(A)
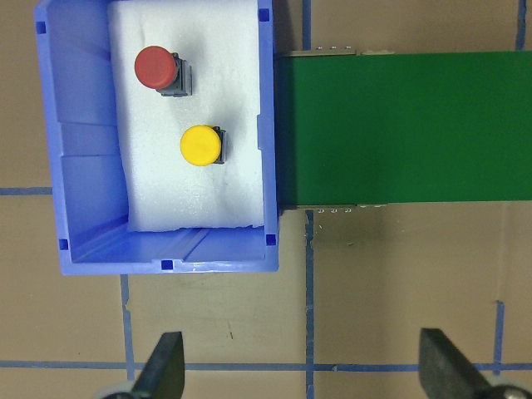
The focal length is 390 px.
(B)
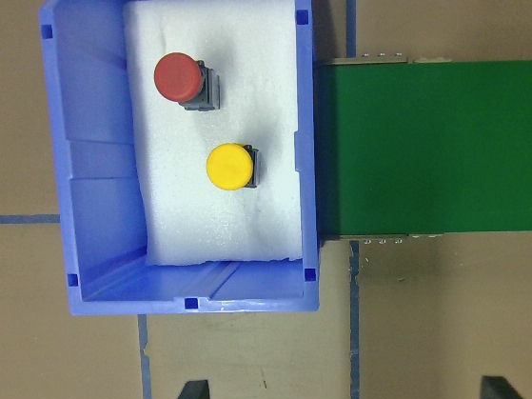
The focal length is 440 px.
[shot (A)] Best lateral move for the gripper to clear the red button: right.
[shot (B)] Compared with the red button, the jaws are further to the right in the image.
